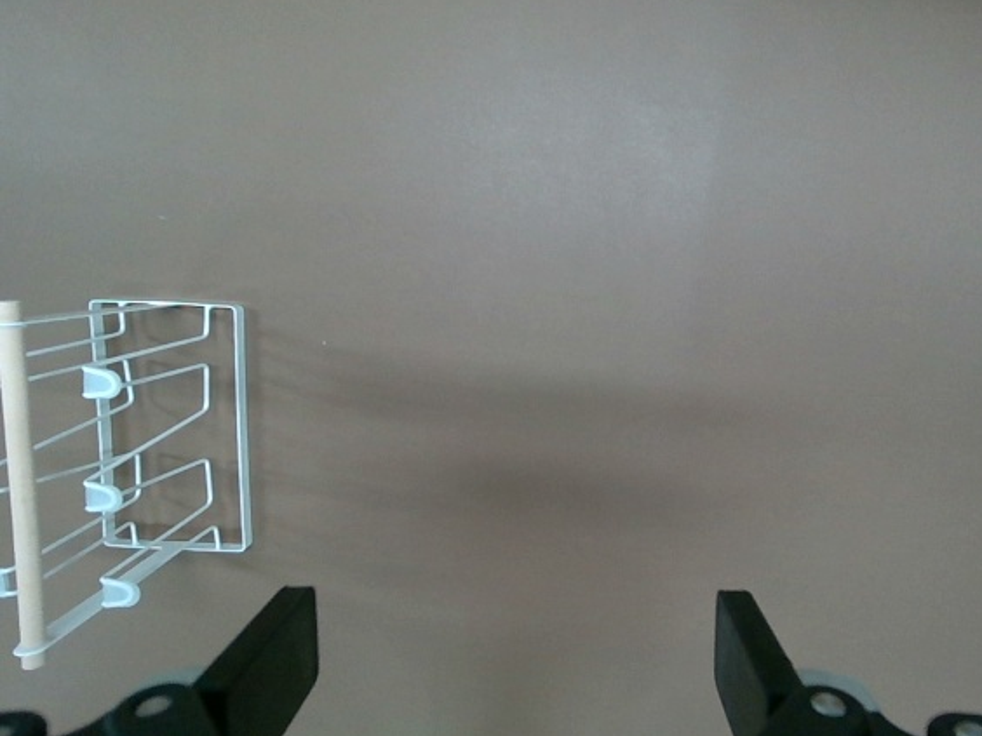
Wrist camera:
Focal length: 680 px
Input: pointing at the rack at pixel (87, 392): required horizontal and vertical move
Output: Left: 307 mm, up: 8 mm
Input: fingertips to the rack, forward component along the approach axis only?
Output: 283 mm
